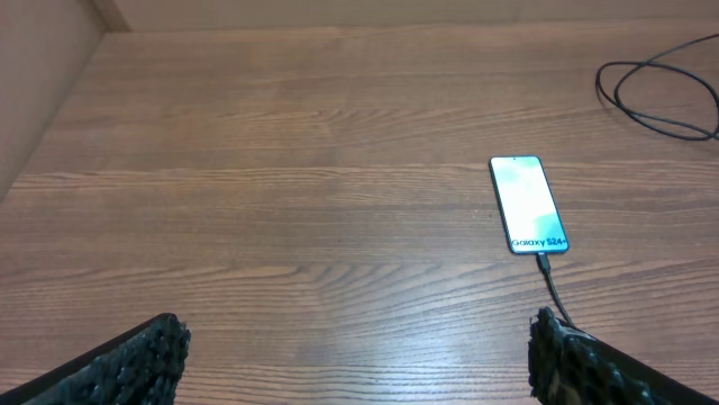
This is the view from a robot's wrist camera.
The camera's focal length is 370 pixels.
A gripper closing on the phone seen at (528, 207) needs an opening of about 7.9 centimeters.
